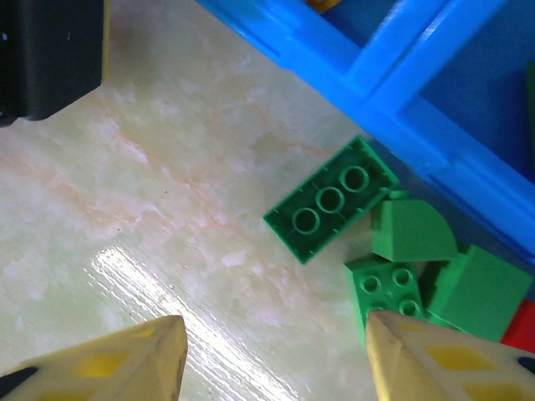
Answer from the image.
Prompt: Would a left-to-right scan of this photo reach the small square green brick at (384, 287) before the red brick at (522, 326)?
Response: Yes

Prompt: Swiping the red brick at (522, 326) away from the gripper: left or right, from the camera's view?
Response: Right

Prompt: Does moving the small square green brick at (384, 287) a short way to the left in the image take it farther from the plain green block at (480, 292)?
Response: Yes

